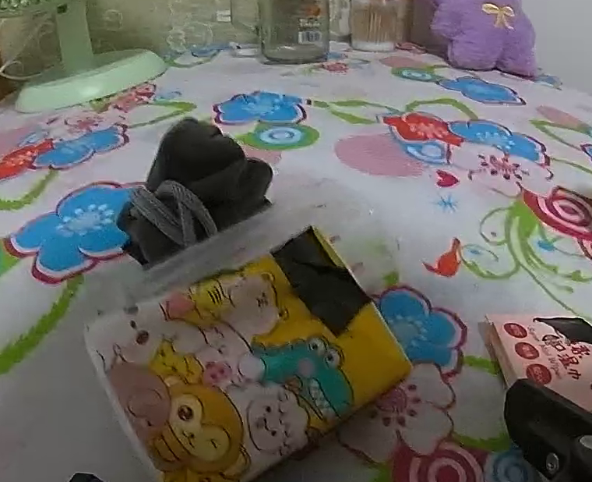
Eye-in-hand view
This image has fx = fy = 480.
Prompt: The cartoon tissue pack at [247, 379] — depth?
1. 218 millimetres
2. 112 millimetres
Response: 2

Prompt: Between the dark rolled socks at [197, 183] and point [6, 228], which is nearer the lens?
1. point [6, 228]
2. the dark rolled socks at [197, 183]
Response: 2

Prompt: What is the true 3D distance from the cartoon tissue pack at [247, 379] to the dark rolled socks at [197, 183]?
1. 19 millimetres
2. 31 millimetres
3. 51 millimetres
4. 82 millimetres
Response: 4

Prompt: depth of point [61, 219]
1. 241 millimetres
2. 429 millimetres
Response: 1

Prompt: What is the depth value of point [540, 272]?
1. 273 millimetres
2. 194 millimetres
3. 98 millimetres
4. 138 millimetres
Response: 2

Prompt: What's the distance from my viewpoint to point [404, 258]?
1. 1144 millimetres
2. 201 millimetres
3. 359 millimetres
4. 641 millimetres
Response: 2

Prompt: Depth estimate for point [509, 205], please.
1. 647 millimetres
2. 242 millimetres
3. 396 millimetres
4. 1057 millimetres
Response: 2

